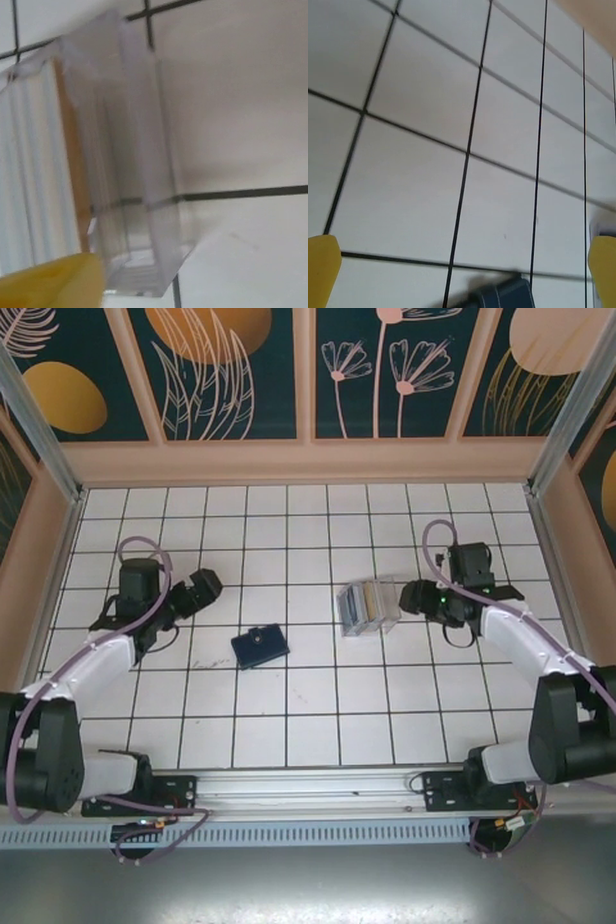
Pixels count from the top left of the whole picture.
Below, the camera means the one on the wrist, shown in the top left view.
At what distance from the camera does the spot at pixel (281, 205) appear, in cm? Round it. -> 17
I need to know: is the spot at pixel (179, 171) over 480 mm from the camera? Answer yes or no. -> No
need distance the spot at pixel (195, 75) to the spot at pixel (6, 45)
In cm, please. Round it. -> 14
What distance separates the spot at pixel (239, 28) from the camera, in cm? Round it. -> 18
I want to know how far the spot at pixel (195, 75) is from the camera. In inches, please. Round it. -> 7
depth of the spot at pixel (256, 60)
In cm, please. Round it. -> 17
